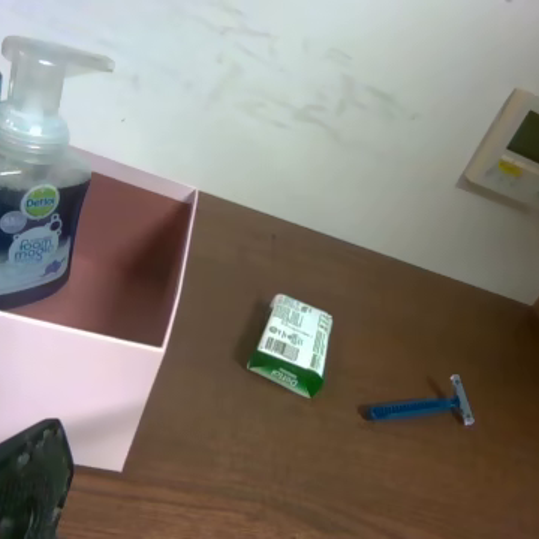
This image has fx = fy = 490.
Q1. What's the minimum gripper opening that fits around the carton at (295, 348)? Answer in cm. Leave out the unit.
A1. 5.3

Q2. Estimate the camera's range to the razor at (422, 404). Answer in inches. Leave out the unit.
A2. 16.2

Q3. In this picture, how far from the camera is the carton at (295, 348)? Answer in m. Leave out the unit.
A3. 0.371

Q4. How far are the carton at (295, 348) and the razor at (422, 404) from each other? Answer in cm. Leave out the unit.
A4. 12.8

